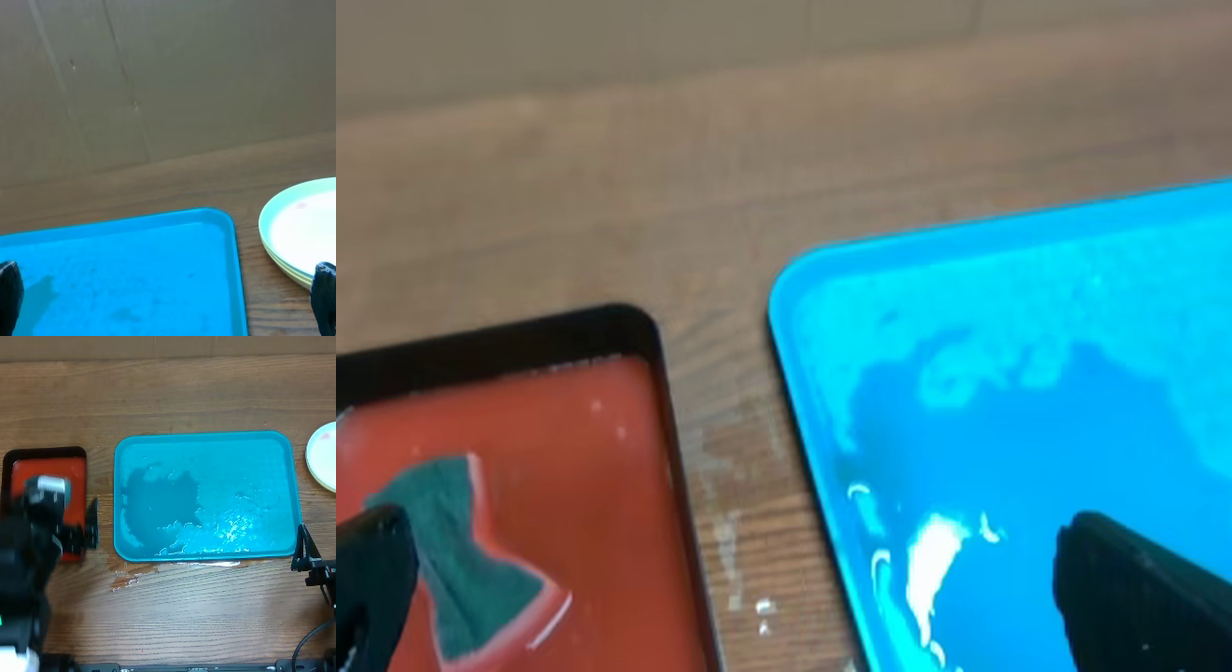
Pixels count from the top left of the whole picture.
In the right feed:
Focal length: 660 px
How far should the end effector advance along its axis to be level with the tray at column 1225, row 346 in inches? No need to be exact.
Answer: 9in
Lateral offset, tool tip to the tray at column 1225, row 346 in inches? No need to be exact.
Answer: right: 10in
